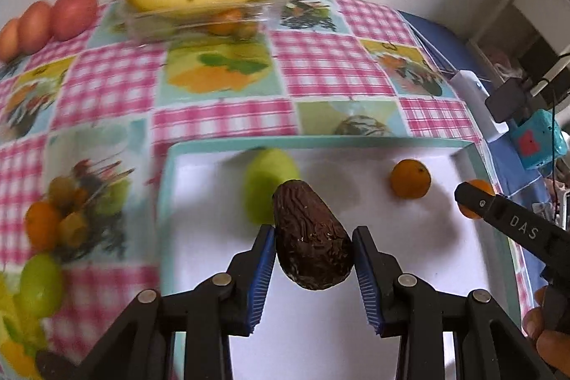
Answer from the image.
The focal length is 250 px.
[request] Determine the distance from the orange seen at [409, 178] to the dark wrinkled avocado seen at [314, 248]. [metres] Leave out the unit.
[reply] 0.125
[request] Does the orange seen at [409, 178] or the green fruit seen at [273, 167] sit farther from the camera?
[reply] orange
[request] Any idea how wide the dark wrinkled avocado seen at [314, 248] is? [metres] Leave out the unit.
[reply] 0.032
